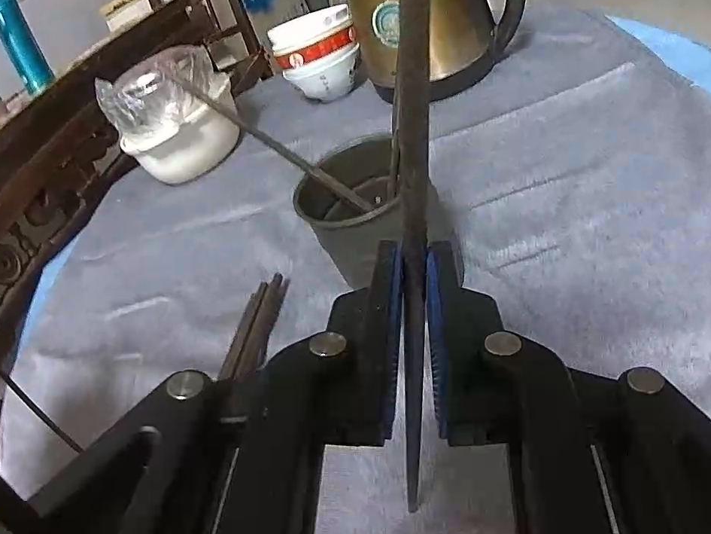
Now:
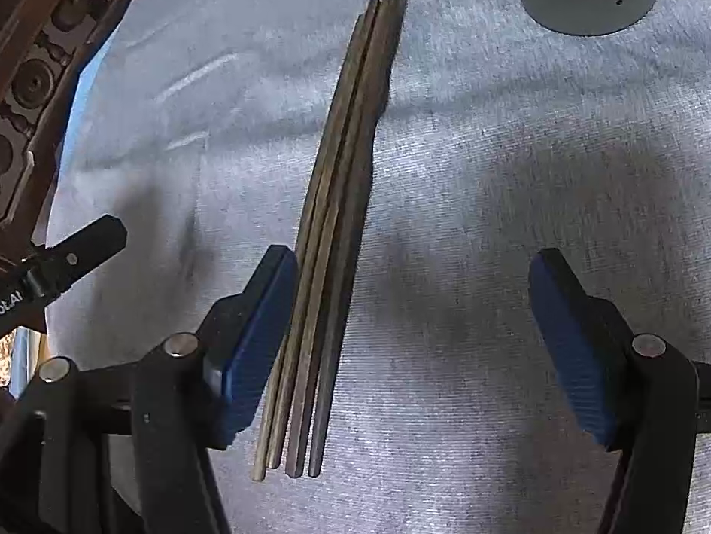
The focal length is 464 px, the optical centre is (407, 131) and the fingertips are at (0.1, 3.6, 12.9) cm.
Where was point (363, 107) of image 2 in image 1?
[245, 362]
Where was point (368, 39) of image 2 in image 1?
[255, 314]
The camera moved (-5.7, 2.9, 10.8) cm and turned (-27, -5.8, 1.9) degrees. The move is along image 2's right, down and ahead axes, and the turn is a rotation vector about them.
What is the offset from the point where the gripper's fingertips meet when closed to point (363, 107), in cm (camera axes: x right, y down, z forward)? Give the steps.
Match in image 1: (245, 362)
Lens distortion: too large to triangulate
Depth ≈ 22.7 cm
Right of the camera = (x - centre x) * depth / focal length = (363 - 407) * 22.7 / 464 = -2.2 cm
Down from the camera = (y - centre y) * depth / focal length = (107 - 131) * 22.7 / 464 = -1.2 cm
Offset = (right, down, depth) - fingertips = (-2.2, -1.2, 22.7) - (0.1, 3.6, 12.9) = (-2.3, -4.8, 9.8) cm
Between the fingers? no
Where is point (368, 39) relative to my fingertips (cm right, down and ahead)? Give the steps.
Match in image 1: (255, 314)
Lens distortion: too large to triangulate
Depth ≈ 25.1 cm
Right of the camera = (x - centre x) * depth / focal length = (368 - 407) * 25.1 / 464 = -2.1 cm
Down from the camera = (y - centre y) * depth / focal length = (39 - 131) * 25.1 / 464 = -5.0 cm
Offset = (right, down, depth) - fingertips = (-2.1, -5.0, 25.1) - (0.1, 3.6, 12.9) = (-2.2, -8.6, 12.2) cm
Between the fingers? no
